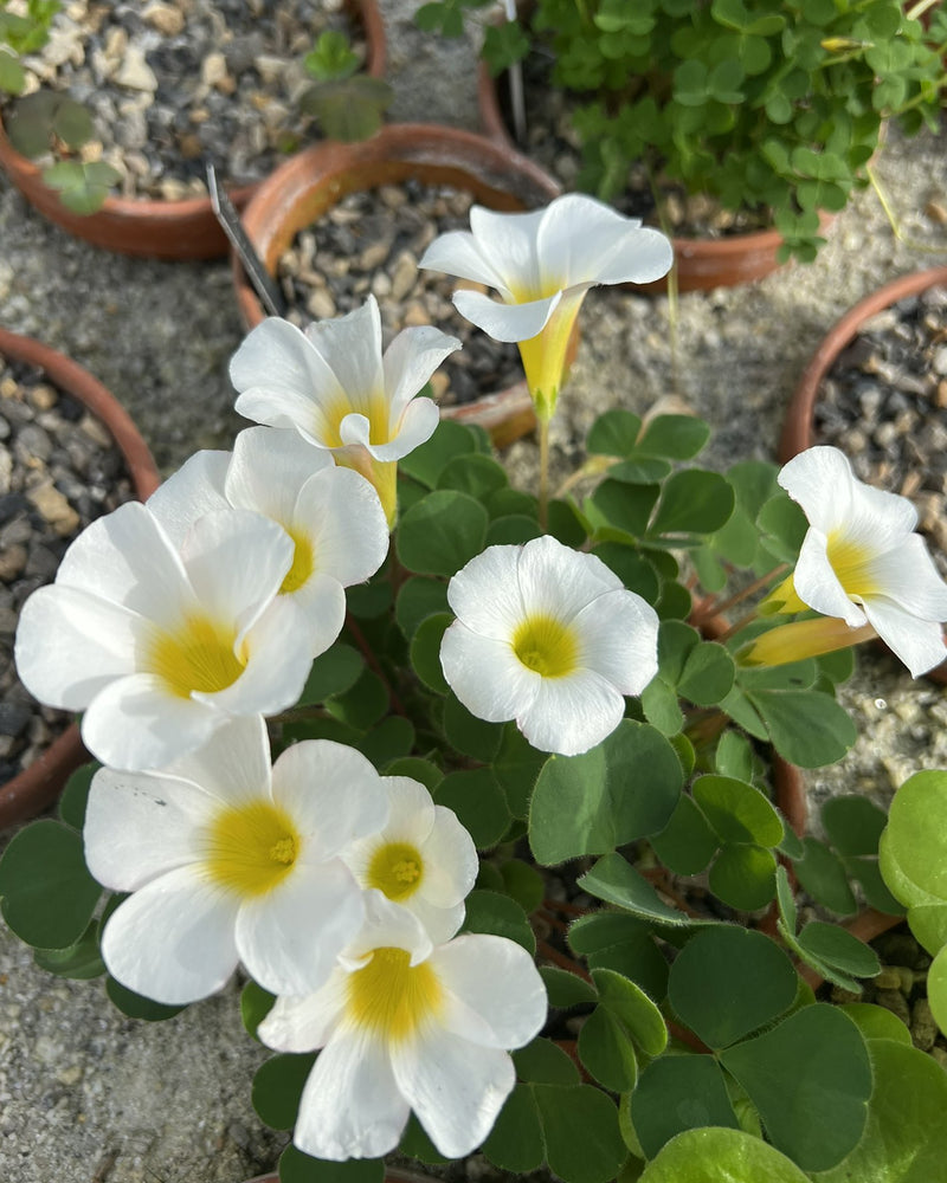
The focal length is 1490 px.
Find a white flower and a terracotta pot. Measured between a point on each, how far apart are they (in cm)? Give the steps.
White flower: at (231, 862), depth ≈ 23.1 cm
Terracotta pot: at (687, 250), depth ≈ 39.7 cm
Difference across the image ≈ 16.3 cm
Depth difference = 39.7 - 23.1 = 16.6 cm
Straight-line distance = sqrt(difference across the image^2 + depth difference^2) = sqrt(16.3^2 + 16.6^2) = 23.3 cm
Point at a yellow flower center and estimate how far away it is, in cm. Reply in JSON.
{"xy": [251, 848], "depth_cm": 23.2}
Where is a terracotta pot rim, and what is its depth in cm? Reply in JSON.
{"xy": [359, 161], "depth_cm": 40.0}
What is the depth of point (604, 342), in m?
0.41
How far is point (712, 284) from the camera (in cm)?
41.2
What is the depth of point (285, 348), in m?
0.26
